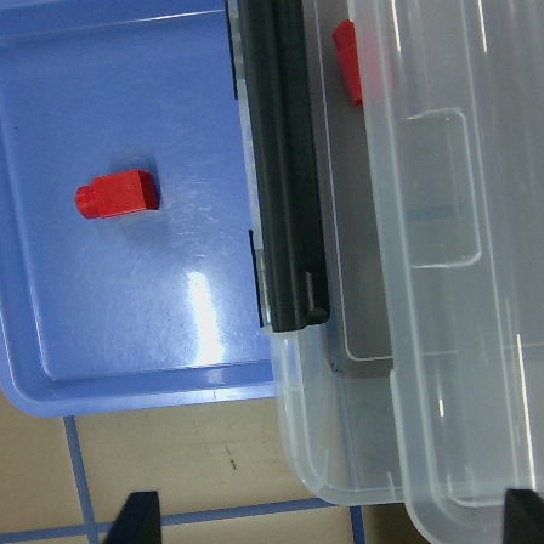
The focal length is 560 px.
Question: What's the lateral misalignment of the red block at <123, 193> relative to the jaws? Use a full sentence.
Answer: The side-to-side move that centers the gripper on the red block at <123, 193> is 5.6 inches to the left.

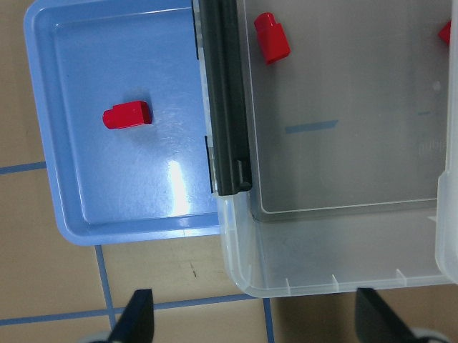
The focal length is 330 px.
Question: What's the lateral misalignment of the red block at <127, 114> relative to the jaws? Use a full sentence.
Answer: The side-to-side move that centers the gripper on the red block at <127, 114> is 5.9 inches to the left.

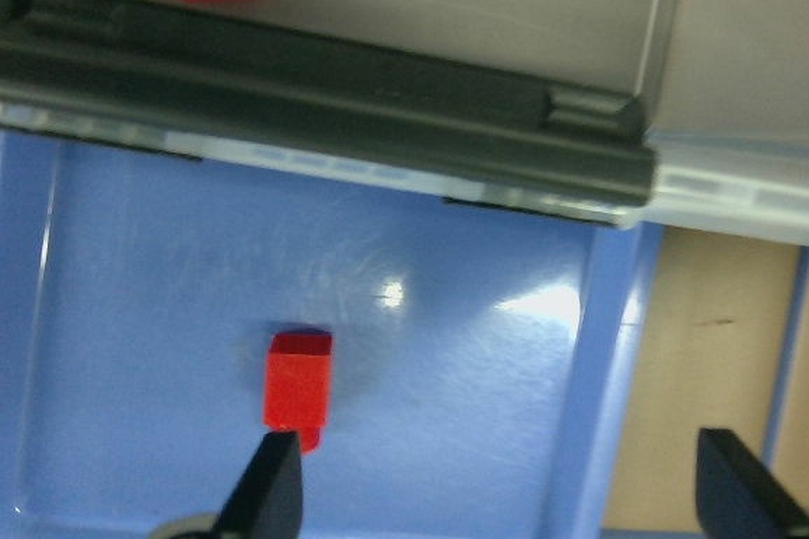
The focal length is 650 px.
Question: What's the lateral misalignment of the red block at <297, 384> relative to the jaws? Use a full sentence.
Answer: The side-to-side move that centers the gripper on the red block at <297, 384> is 3.5 inches to the left.

